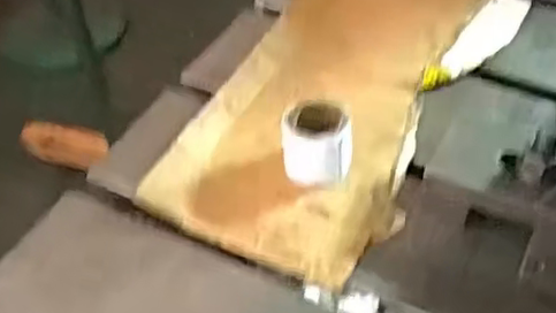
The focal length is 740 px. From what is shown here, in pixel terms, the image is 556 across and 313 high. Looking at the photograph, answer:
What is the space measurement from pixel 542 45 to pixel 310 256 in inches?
13.48

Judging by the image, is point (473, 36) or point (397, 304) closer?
point (397, 304)

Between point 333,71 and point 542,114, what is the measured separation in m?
0.21

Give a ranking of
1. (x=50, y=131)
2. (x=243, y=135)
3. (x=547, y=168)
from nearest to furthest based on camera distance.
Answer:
(x=547, y=168), (x=243, y=135), (x=50, y=131)

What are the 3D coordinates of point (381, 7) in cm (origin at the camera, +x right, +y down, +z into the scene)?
(11.1, -16.0, 79.1)

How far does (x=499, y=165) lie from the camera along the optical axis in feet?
1.97

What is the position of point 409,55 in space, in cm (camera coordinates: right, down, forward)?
(13.4, -10.3, 75.3)

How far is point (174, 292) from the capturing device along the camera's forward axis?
0.60 metres

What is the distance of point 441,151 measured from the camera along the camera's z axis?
2.024ft

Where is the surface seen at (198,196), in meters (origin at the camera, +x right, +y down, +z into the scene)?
(-0.069, 0.035, 0.656)

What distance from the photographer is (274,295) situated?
0.59 metres

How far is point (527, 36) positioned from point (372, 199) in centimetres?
27.3

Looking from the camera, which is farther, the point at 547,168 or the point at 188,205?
the point at 188,205

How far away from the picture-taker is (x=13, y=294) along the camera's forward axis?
590mm

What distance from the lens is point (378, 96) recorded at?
2.385 ft

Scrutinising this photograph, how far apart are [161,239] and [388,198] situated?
7.74 inches

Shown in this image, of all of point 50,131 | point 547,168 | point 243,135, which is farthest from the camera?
point 50,131

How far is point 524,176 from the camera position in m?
0.59

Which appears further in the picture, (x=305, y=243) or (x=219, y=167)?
(x=219, y=167)

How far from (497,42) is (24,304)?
516 millimetres

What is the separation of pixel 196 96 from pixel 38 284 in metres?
0.26

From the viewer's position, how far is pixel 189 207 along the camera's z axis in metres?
0.65

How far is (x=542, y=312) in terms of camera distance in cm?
54.3
